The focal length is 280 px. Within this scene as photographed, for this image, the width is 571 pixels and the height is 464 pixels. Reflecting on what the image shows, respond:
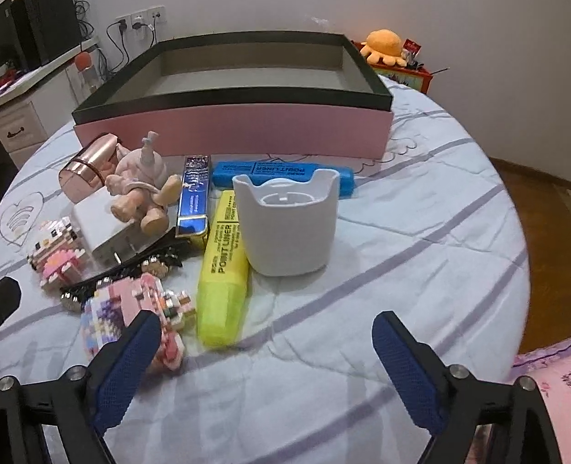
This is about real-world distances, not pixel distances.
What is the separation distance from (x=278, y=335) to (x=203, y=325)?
0.126ft

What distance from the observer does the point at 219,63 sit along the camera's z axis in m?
0.365

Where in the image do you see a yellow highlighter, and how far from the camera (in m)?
[225, 263], 0.151 m

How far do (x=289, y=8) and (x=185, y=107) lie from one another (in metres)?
1.073

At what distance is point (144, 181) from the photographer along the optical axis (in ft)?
0.569

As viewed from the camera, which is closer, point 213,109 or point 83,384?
point 83,384

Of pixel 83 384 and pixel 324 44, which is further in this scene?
pixel 324 44

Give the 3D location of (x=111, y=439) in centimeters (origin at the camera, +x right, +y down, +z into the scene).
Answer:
(-8.5, 10.4, 9.2)

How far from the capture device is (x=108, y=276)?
0.143 metres

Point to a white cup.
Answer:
(286, 226)

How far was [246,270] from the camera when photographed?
0.154 meters

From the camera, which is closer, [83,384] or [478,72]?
[83,384]

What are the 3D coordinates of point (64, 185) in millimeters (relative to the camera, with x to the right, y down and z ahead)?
(-178, -39, 175)

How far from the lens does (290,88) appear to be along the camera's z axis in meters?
0.189

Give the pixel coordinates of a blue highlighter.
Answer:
(284, 174)

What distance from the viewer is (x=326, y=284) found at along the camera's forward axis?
156 millimetres

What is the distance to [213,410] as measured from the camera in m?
0.110

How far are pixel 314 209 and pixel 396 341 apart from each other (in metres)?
0.074

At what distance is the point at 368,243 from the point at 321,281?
4.2 centimetres

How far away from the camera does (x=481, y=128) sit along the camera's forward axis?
1.265m
